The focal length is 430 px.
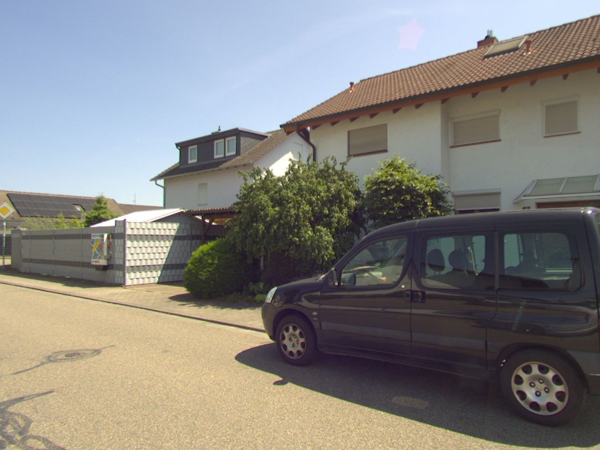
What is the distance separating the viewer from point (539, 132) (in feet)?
37.0

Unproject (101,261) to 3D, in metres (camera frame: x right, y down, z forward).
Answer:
(-6.53, 1.18, 14.23)

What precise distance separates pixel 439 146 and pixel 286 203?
5.01 meters

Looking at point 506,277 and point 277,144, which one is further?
point 277,144

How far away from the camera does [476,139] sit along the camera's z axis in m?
12.3

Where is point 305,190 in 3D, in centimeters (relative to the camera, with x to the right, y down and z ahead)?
(13, -80, 1026)

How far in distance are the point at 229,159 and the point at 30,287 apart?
14603 mm

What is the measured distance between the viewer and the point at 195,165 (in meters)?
28.9

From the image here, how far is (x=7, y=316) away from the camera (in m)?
8.87

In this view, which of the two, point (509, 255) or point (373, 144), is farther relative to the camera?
point (373, 144)

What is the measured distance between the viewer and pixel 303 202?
987 cm

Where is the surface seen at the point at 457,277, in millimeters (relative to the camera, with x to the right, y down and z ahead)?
(1438, 463, 3924)

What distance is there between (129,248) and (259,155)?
12511 mm

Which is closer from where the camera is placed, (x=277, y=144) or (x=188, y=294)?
(x=188, y=294)

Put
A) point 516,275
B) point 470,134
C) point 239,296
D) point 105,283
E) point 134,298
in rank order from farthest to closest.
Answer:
1. point 105,283
2. point 470,134
3. point 134,298
4. point 239,296
5. point 516,275

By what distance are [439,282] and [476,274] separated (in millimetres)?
397

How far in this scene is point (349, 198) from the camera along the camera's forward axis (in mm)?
10859

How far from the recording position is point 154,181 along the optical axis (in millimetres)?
29789

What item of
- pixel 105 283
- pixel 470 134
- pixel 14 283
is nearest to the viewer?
pixel 470 134

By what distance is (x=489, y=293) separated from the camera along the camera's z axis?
3.72m

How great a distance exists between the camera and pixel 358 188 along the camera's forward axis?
38.6 ft

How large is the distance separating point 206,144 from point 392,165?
19974 mm

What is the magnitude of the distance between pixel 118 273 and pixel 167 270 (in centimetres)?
162
